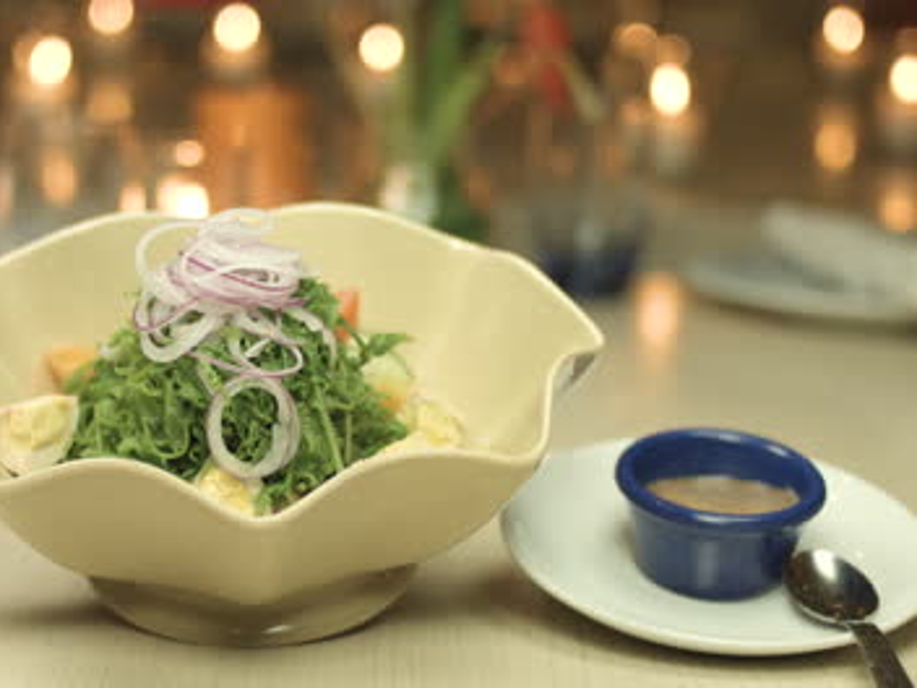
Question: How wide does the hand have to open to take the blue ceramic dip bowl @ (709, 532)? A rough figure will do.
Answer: 3 inches.

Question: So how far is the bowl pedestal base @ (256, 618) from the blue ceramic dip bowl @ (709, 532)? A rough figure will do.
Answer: 6 inches.

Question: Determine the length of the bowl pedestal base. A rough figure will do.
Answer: 4 inches.

